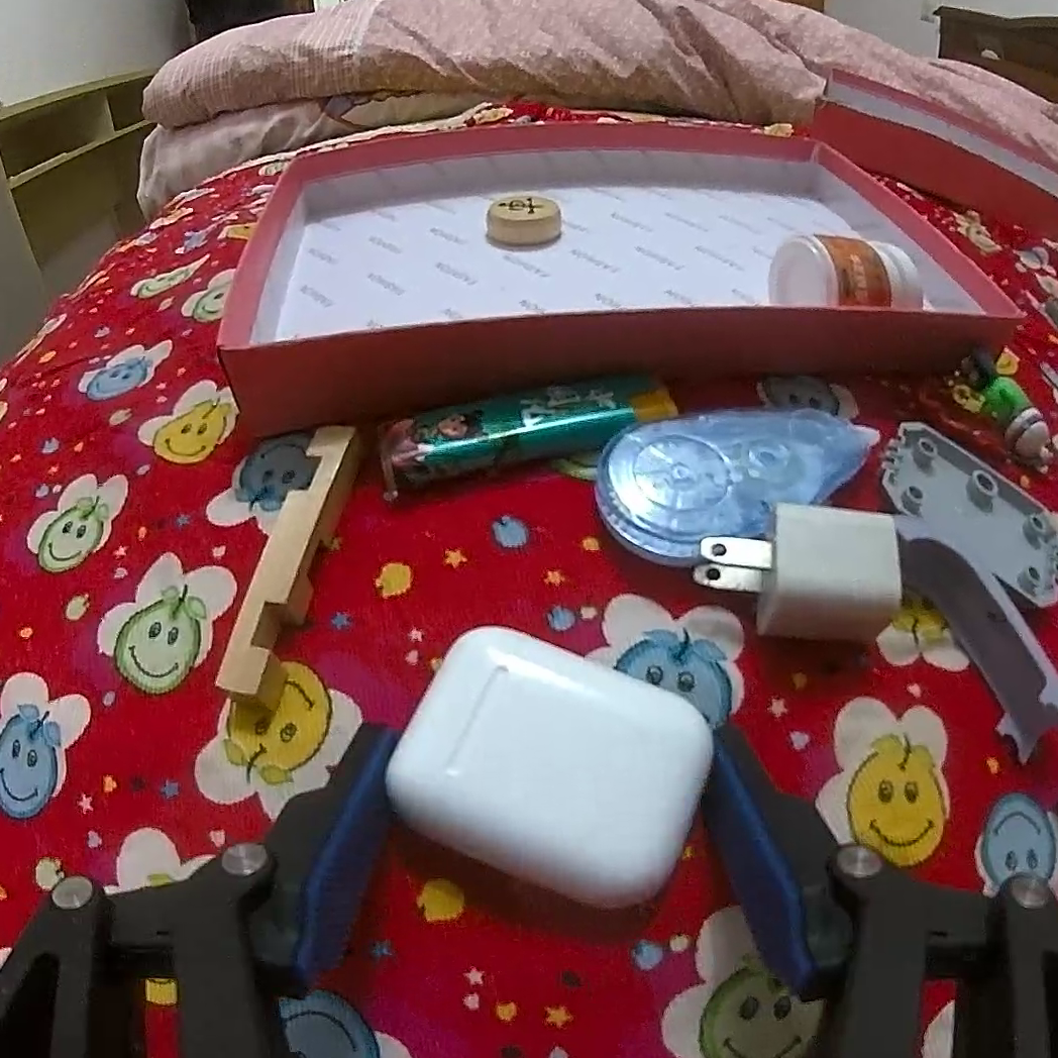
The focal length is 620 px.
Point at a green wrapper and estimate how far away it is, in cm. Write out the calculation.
Pixel: (557, 419)
Endpoints: (381, 459), (669, 395)
Apparent span = sqrt((669 - 381)**2 + (459 - 395)**2) = 295 px
Actual span ~ 8.0 cm
Depth = focal length * actual span / apparent span = 620 * 8.0 / 295 = 16.8 cm
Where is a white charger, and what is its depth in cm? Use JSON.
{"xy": [826, 578], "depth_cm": 11.8}
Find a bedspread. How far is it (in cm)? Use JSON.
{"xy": [490, 1030], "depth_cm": 9.3}
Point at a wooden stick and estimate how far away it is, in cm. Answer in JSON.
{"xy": [277, 597], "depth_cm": 13.1}
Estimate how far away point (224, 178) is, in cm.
43.9
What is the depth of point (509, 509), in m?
0.155
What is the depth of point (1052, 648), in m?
0.133
